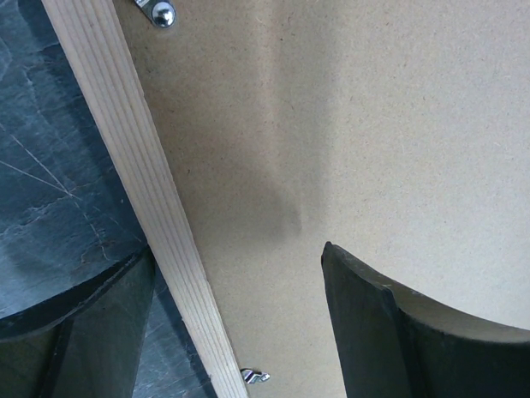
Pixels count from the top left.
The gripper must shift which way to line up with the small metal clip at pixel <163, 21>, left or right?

Left.

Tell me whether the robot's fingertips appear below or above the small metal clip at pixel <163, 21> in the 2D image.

Below.

